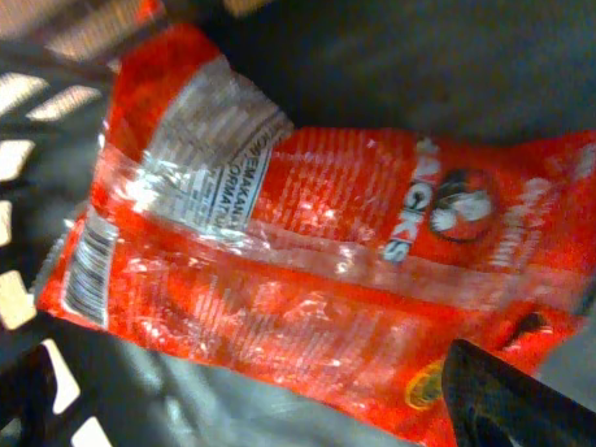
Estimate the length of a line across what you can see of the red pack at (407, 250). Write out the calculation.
Actual size ~ 14.2 cm
Edges: (105, 145), (575, 309)
Apparent size = sqrt((575 - 105)**2 + (309 - 145)**2) = 498 px
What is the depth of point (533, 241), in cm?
10.6
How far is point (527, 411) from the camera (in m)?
0.067
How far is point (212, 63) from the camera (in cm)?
10.4
